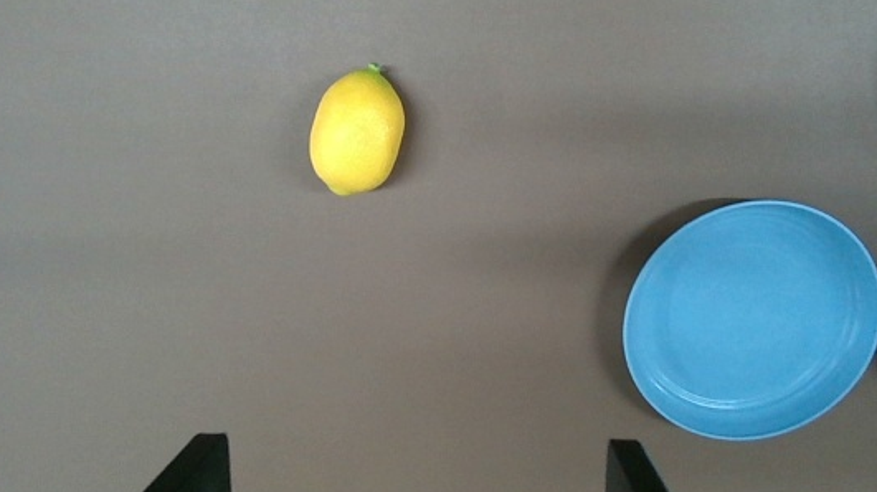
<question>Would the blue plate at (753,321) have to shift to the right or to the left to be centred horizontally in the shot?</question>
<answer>left</answer>
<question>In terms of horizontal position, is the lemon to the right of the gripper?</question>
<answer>no</answer>
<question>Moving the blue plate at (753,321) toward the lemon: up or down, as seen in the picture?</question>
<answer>up</answer>
